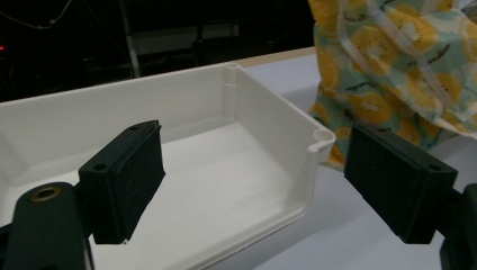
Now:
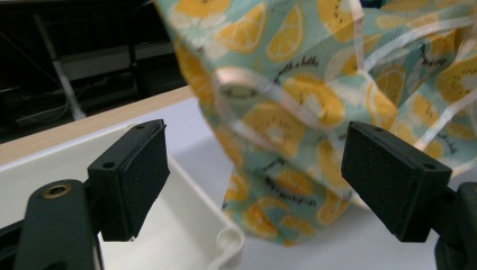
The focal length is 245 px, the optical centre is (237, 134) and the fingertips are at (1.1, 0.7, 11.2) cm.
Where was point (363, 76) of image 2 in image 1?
[456, 12]
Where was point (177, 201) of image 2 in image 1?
[261, 124]
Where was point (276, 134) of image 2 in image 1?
[374, 53]
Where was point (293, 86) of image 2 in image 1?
[394, 14]
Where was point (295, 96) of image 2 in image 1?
[395, 22]
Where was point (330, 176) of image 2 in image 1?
[416, 96]
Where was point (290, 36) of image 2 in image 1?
out of view
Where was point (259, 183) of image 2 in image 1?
[339, 115]
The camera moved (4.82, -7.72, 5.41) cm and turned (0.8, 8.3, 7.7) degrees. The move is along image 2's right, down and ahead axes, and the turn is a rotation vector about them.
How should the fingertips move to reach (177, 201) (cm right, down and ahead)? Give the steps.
Match in image 1: (261, 124)
Lens distortion: small
Corrected for the turn = (261, 124) rotated by (-0.8, -8.3, -7.7) degrees = (224, 127)
Shift in y = 127 - 201 = -74 px
Pixels from centre = 127 - 134 = -7 px
Depth = (focal length * move down - pixels from centre * move ahead) / shift = (245 * (-7.72) - (-7) * 5.41) / (-74) = (-1891.4 - (-37.87)) / (-74) = -1853.53 / (-74) = 25.0 cm
Right of the camera = (x - centre x) * depth / focal length = (177 - 237) * 25.0 / 245 = -6.1 cm
Down from the camera = (y - centre y) * depth / focal length = (201 - 134) * 25.0 / 245 = 6.8 cm
From the fingertips = (right, down, depth) - fingertips = (-6.1, 6.8, 25.0) - (1.1, 0.7, 11.2) = (-7.2, 6.1, 13.8) cm
Between the fingers? no
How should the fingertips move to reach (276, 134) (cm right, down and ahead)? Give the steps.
Match in image 1: (374, 53)
Lens distortion: small
Corrected for the turn = (374, 53) rotated by (-0.8, -8.3, -7.7) degrees = (319, 48)
Shift in y = 48 - 134 = -86 px
Pixels from centre = 48 - 134 = -86 px
Depth = (focal length * move down - pixels from centre * move ahead) / shift = (245 * (-7.72) - (-86) * 5.41) / (-86) = (-1891.4 - (-465.26)) / (-86) = -1426.14 / (-86) = 16.6 cm
Right of the camera = (x - centre x) * depth / focal length = (276 - 237) * 16.6 / 245 = 2.6 cm
Down from the camera = (y - centre y) * depth / focal length = (134 - 134) * 16.6 / 245 = 0.0 cm
From the fingertips = (right, down, depth) - fingertips = (2.6, 0.0, 16.6) - (1.1, 0.7, 11.2) = (1.5, -0.7, 5.4) cm
Between the fingers? no
